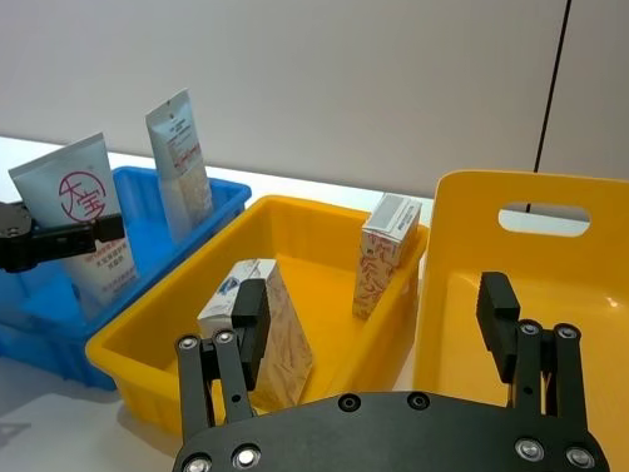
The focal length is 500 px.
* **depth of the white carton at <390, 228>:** 0.389 m
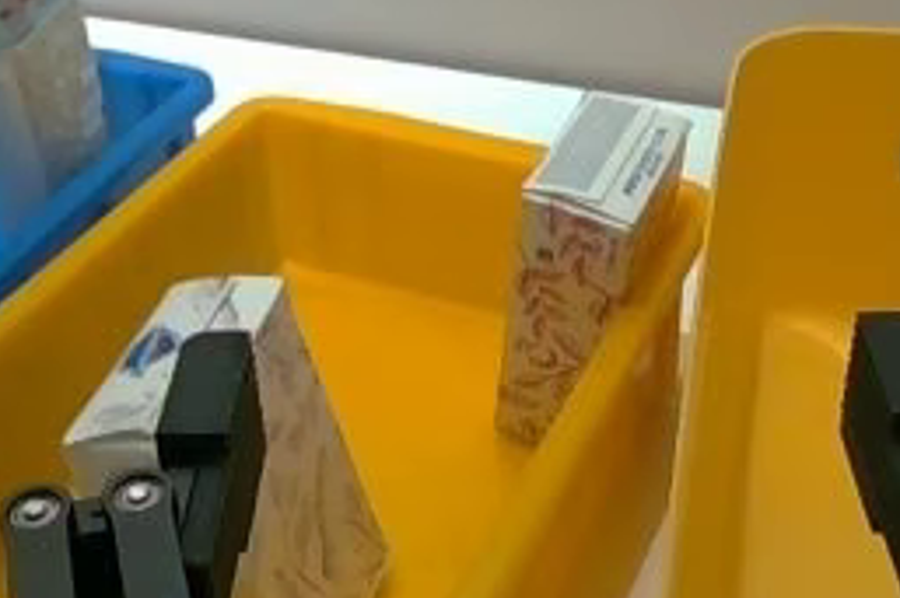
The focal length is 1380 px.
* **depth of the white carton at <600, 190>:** 0.389 m
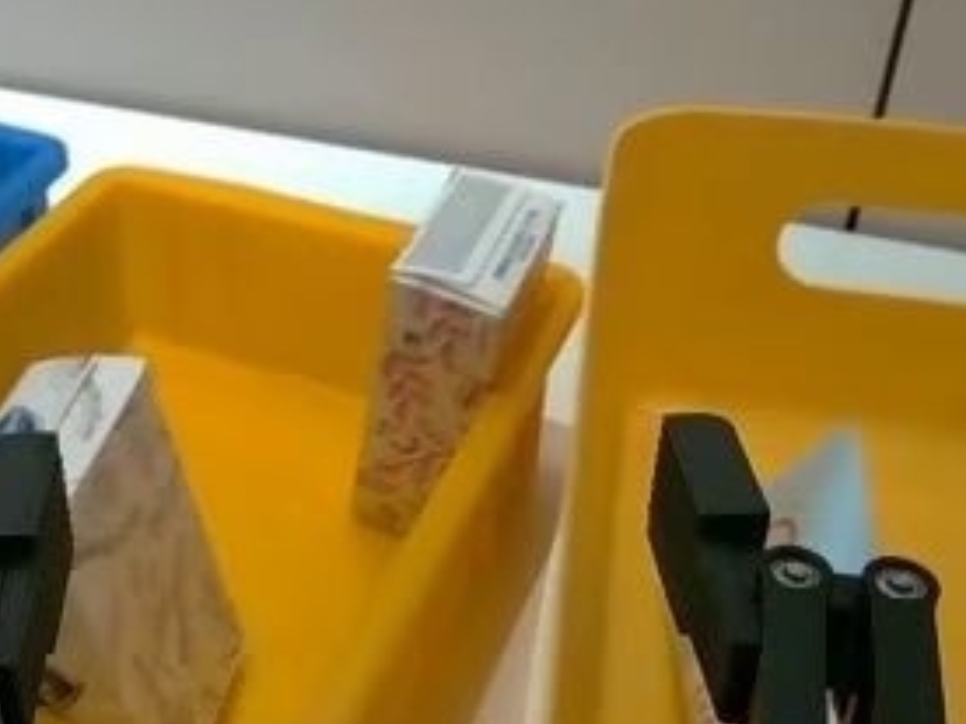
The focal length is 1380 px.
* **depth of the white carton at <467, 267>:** 0.379 m
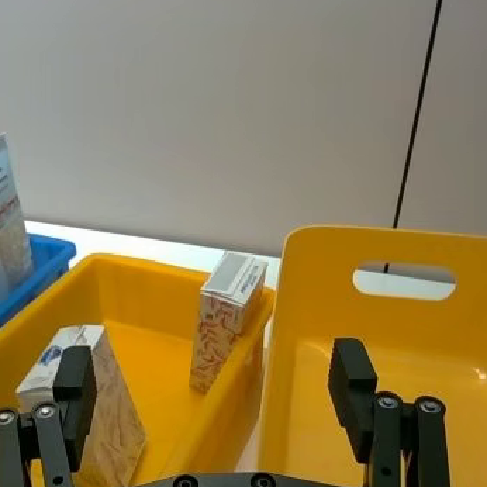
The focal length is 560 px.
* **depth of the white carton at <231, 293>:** 0.387 m
